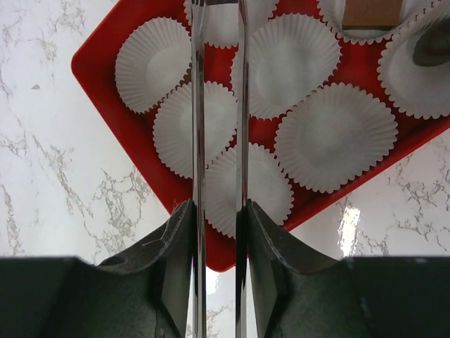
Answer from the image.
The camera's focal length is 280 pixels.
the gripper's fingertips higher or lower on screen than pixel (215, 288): Higher.
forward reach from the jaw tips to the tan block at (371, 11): 4.7 in.
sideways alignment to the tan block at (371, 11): Right: 4.1 in.
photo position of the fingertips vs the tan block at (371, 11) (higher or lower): Lower.
